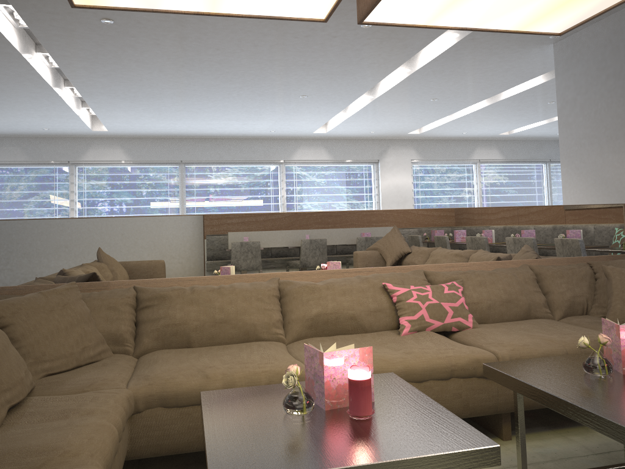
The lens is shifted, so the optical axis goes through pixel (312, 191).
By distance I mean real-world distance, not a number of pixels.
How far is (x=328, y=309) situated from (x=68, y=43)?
333 centimetres

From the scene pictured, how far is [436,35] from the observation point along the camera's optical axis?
4562 mm

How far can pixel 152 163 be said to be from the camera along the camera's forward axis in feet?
29.9

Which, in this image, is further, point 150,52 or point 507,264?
point 150,52

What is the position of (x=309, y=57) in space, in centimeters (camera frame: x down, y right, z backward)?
(-126, -3, -503)

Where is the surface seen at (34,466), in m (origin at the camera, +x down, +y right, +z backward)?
(0.64, -0.65, -1.26)

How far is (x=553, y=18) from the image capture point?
2.64 m

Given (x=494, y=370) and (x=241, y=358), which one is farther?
(x=241, y=358)

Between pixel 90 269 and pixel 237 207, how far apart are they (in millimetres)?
6794

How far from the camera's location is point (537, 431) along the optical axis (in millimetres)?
2361

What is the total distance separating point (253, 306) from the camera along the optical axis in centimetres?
254

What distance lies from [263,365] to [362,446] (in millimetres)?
883

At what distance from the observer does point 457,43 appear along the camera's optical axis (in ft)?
15.6

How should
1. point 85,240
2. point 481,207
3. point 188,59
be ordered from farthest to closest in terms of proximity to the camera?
1. point 188,59
2. point 481,207
3. point 85,240

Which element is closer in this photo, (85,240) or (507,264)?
(85,240)

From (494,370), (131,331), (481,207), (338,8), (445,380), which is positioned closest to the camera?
(494,370)

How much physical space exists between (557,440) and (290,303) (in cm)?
129

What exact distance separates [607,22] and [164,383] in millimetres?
4190

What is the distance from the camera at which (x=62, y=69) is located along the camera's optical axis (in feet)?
17.0

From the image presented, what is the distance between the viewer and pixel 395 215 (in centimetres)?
308

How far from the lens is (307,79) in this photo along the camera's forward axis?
227 inches

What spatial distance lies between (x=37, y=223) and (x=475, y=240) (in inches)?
93.4

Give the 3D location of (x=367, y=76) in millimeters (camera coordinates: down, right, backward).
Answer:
(-1230, 586, -5727)
